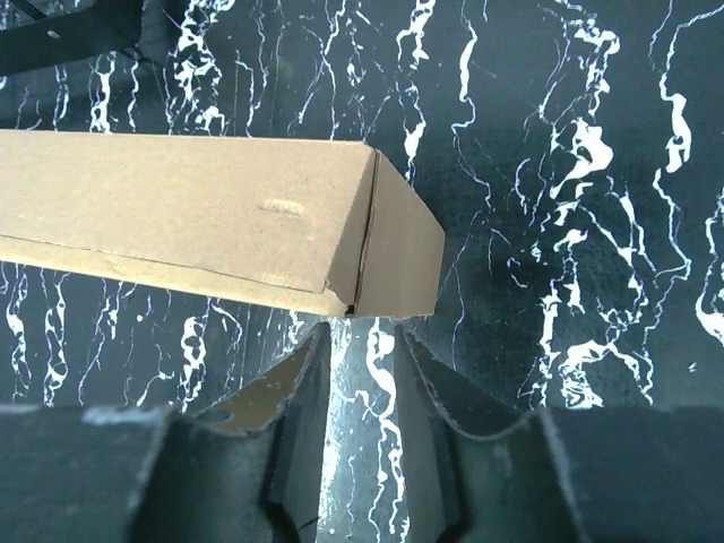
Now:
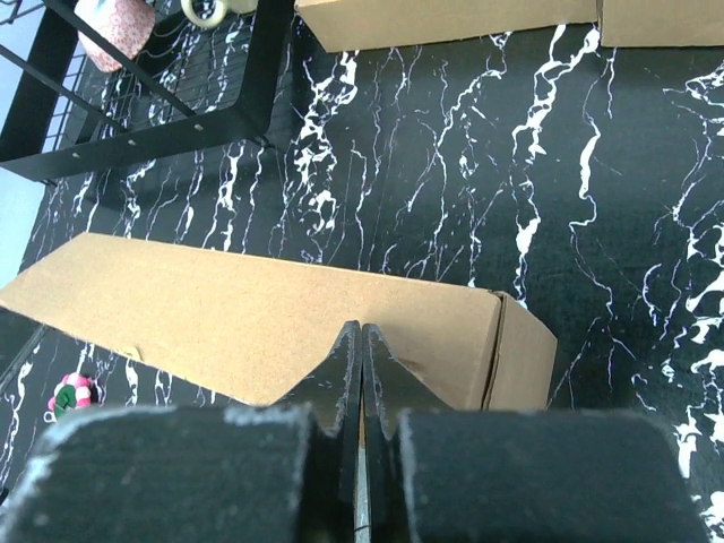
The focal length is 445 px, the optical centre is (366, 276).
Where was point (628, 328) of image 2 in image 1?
[504, 218]
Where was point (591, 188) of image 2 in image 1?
[469, 90]
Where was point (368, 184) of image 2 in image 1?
[256, 98]
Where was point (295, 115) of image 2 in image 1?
[170, 24]
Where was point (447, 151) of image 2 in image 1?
[334, 58]
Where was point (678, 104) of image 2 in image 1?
[543, 7]
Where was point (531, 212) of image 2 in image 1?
[417, 116]
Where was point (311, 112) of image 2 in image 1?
[188, 20]
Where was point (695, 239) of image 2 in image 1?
[556, 133]
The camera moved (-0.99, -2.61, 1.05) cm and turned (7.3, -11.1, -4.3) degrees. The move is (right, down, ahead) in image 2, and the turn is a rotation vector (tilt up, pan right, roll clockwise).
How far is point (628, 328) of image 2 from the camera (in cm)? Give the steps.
Same point in image 1: (504, 218)
Lens distortion: small
Without the rotation = (504, 218) rotated by (-7.3, 11.1, 4.3) degrees = (607, 287)
Disparity in y = 287 - 328 = -41 px
Pixels from centre = 287 - 276 = 11 px
Depth = (focal length * move down - pixels from centre * move ahead) / disparity = (445 * (-2.61) - 11 * 1.05) / (-41) = (-1161.45 - 11.55) / (-41) = -1173 / (-41) = 28.6 cm
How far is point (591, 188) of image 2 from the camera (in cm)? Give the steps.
Same point in image 1: (469, 90)
Lens distortion: small
Without the rotation = (469, 90) rotated by (-7.3, 11.1, 4.3) degrees = (571, 155)
Disparity in y = 155 - 188 = -33 px
Pixels from centre = 155 - 276 = -121 px
Depth = (focal length * move down - pixels from centre * move ahead) / disparity = (445 * (-2.61) - (-121) * 1.05) / (-33) = (-1161.45 - (-127.05)) / (-33) = -1034.4 / (-33) = 31.3 cm
